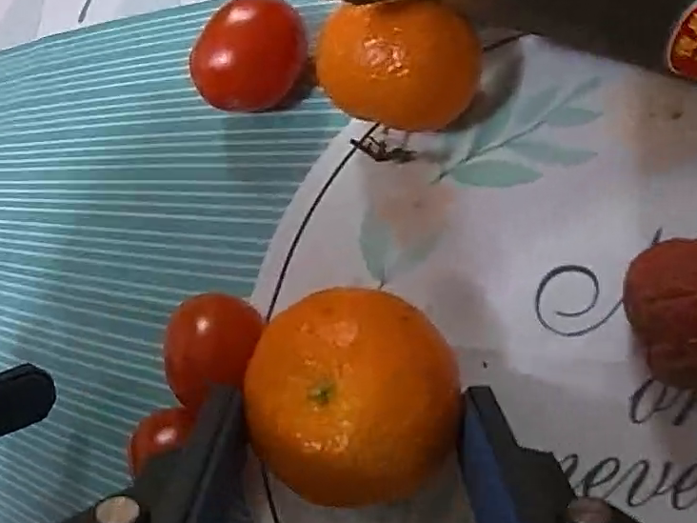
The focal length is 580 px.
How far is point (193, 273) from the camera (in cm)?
16.3
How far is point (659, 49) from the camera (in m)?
0.115
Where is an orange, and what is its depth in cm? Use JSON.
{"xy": [350, 386], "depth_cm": 10.1}
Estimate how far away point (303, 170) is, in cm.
16.0
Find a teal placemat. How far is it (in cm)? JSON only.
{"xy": [33, 201], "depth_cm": 19.9}
